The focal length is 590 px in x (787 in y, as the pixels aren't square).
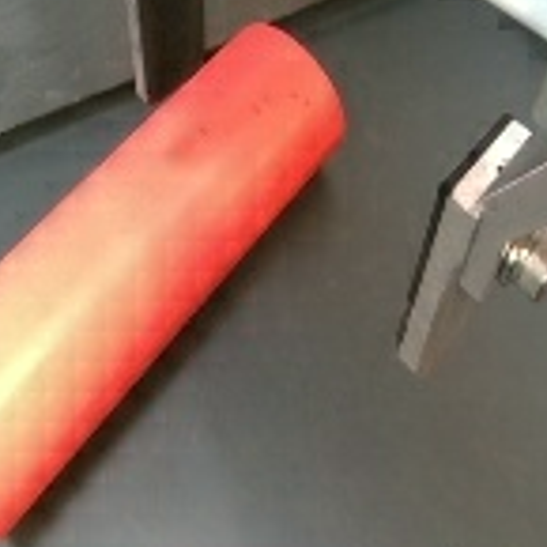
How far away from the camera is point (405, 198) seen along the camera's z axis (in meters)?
0.222

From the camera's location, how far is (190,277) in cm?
18.0

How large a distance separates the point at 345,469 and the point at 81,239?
0.093m

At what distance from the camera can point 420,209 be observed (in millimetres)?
219

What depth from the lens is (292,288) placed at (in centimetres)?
20.5

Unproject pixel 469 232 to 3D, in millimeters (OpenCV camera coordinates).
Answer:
(36, -6, 109)

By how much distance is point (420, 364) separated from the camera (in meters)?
0.133

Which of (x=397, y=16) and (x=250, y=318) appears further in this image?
(x=397, y=16)

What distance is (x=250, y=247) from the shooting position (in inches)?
8.42

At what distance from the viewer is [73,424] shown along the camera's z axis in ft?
0.530

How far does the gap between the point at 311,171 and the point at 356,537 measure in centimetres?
9.5

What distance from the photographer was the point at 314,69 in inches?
8.13

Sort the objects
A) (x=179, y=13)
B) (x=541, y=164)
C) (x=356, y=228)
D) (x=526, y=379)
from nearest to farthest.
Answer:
(x=541, y=164), (x=179, y=13), (x=526, y=379), (x=356, y=228)

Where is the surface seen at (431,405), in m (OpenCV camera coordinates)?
(0.048, 0.030, 0.182)

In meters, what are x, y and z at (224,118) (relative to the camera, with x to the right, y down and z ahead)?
(-0.016, -0.038, 0.194)

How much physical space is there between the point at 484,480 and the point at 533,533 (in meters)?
0.016

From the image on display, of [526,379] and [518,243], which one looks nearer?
[518,243]

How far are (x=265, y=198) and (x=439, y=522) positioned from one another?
9.2 centimetres

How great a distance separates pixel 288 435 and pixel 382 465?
0.029 metres

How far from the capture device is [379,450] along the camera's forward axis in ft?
0.578

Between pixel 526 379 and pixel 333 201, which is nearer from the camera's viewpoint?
pixel 526 379

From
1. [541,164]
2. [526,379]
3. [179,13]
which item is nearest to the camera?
[541,164]

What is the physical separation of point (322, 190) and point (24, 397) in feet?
0.398
